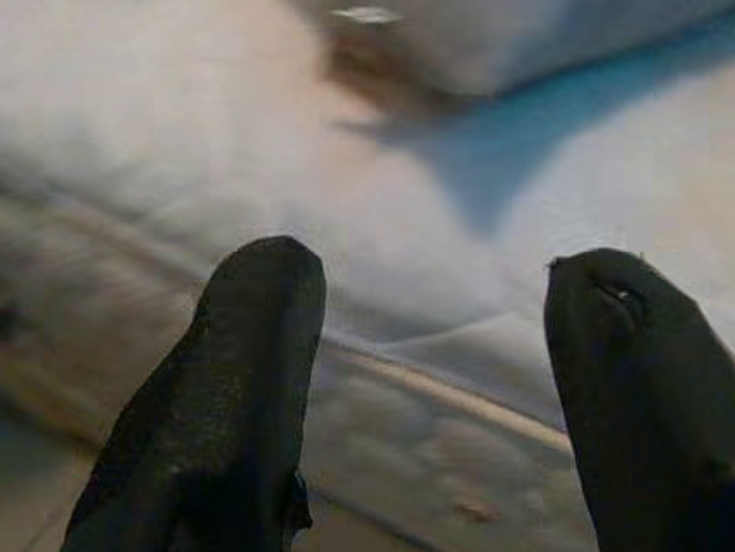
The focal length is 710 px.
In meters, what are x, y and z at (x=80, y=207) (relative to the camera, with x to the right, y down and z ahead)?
(-0.195, -0.047, 0.486)

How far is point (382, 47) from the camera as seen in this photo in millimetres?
369

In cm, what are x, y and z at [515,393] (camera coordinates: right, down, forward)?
(7.8, 6.2, 37.8)

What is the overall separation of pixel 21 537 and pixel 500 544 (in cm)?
67.4

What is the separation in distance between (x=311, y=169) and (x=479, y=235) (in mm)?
110

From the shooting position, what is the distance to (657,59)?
432 millimetres

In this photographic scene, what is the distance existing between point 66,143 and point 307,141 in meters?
0.175

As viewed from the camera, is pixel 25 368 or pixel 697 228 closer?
pixel 697 228

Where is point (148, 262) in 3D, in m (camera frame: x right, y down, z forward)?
(-0.146, -0.009, 0.479)

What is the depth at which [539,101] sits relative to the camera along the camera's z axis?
419 millimetres

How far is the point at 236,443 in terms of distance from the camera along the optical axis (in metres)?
0.063

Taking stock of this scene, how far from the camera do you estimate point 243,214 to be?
429mm

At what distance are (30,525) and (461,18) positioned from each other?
85.6 cm

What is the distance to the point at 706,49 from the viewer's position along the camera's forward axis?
17.12 inches

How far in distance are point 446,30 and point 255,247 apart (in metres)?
0.252

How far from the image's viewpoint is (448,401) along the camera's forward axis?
15.99 inches

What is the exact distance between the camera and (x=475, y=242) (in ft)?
1.246

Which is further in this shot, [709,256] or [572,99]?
[572,99]

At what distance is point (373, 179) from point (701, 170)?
180 mm

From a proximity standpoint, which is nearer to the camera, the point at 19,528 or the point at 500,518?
the point at 500,518

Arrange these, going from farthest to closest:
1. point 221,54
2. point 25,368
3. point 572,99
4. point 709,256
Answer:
point 25,368 > point 221,54 > point 572,99 > point 709,256

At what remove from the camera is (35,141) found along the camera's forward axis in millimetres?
489

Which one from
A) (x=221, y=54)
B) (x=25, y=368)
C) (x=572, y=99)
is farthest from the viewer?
(x=25, y=368)
